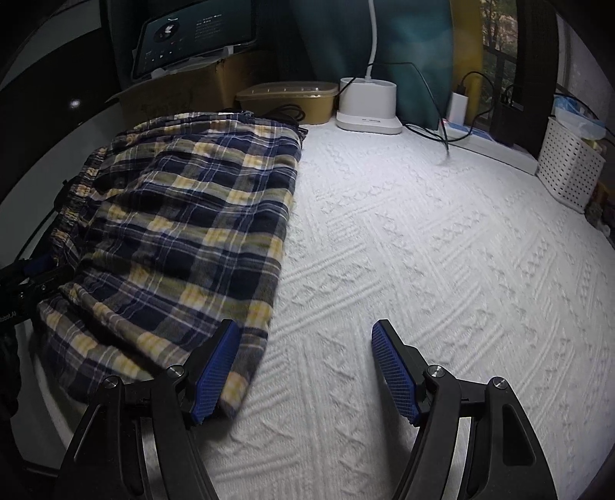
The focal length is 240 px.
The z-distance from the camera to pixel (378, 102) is 239 mm.
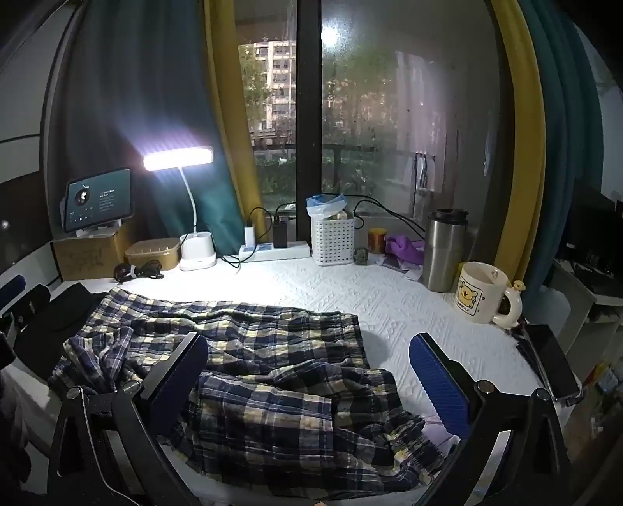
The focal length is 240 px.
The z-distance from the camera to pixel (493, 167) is 552 mm.
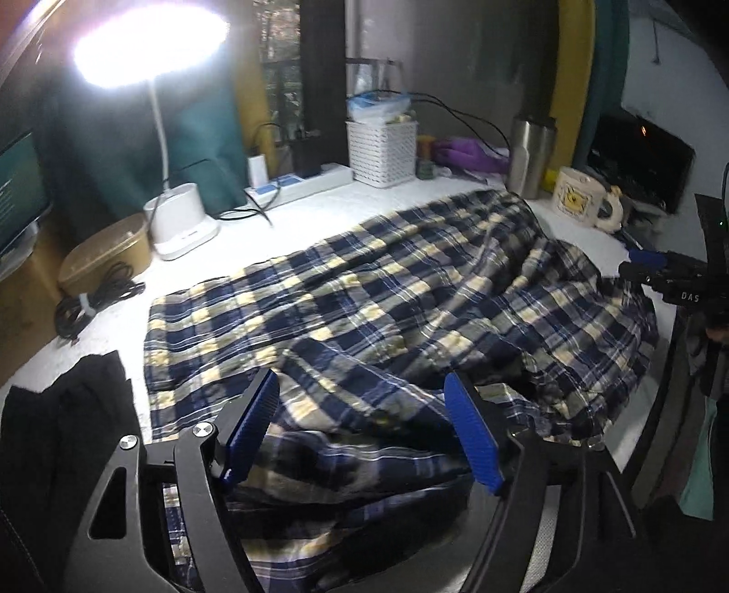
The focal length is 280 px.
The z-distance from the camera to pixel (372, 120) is 380 mm.
